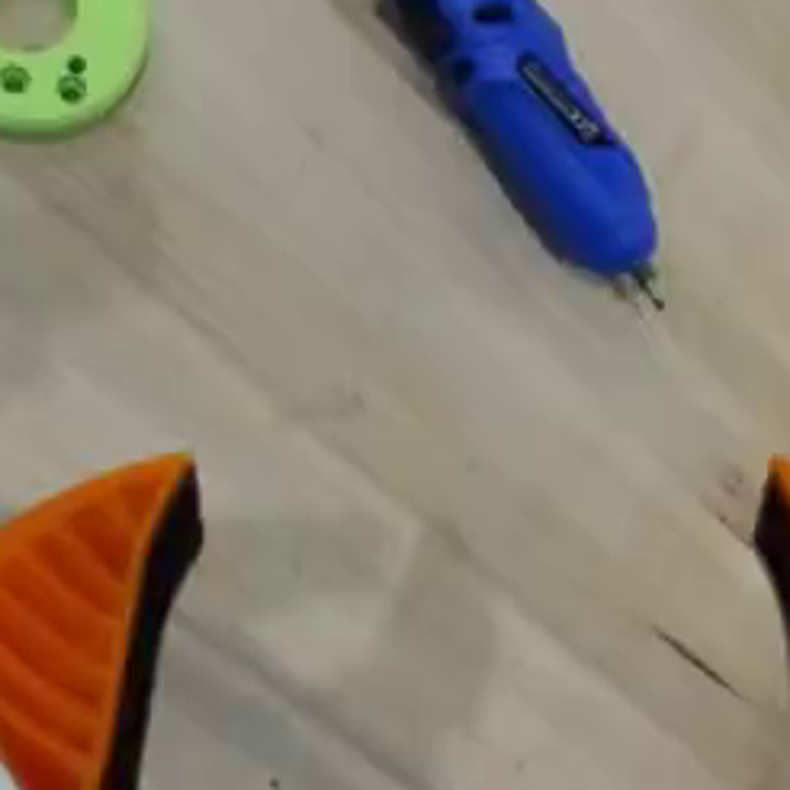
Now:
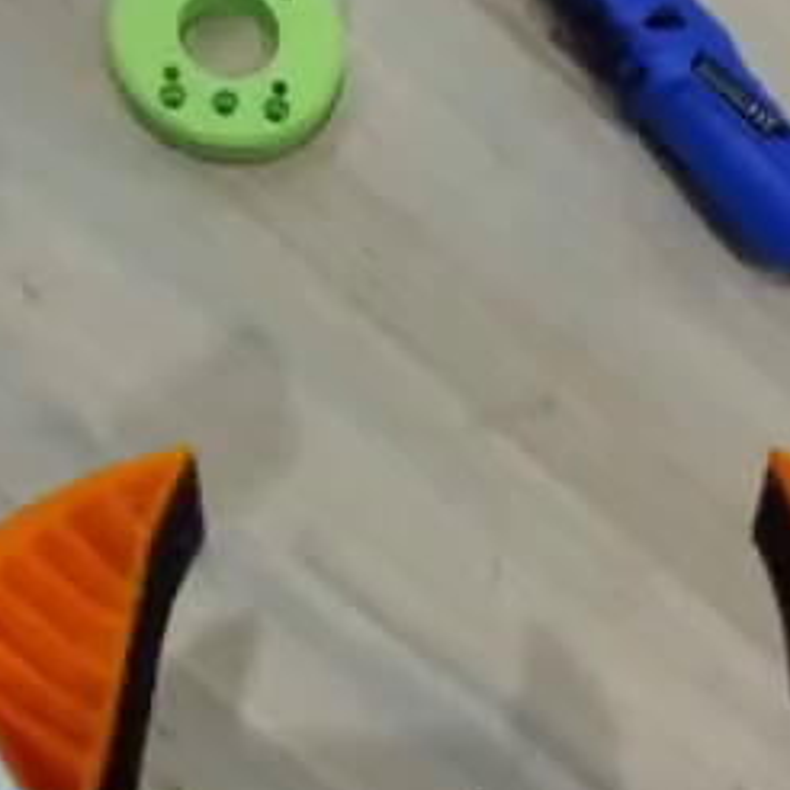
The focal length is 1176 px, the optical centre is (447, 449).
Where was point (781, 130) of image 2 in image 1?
[603, 138]
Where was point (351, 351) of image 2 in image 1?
[153, 346]
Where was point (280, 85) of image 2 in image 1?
[77, 61]
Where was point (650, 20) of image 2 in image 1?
[479, 14]
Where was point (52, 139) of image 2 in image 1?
out of view
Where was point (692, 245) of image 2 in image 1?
[507, 239]
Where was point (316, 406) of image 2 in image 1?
[115, 404]
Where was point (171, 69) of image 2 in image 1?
out of view
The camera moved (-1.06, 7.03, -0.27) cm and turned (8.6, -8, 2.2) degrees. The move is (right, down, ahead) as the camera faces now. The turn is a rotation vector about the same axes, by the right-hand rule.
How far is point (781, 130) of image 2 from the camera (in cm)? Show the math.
Match in image 1: (603, 138)
Lens distortion: small
Corrected for the turn = (603, 138) rotated by (-8.6, 8, -2.2) degrees = (759, 306)
Shift in y = 306 - 130 = 176 px
Pixels from centre = 306 - 449 = -143 px
Depth = (focal length · move down - pixels from centre · move ahead) / shift = (1176 · 7.03 - (-143) · (-0.27)) / 176 = (8267.28 - 38.61) / 176 = 8228.67 / 176 = 46.8 cm
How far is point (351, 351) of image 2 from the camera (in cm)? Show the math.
Match in image 1: (153, 346)
Lens distortion: small
Corrected for the turn = (153, 346) rotated by (-8.6, 8, -2.2) degrees = (323, 531)
Shift in y = 531 - 351 = 180 px
Pixels from centre = 531 - 449 = 82 px
Depth = (focal length · move down - pixels from centre · move ahead) / shift = (1176 · 7.03 - 82 · (-0.27)) / 180 = (8267.28 - (-22.14)) / 180 = 8289.42 / 180 = 46.1 cm
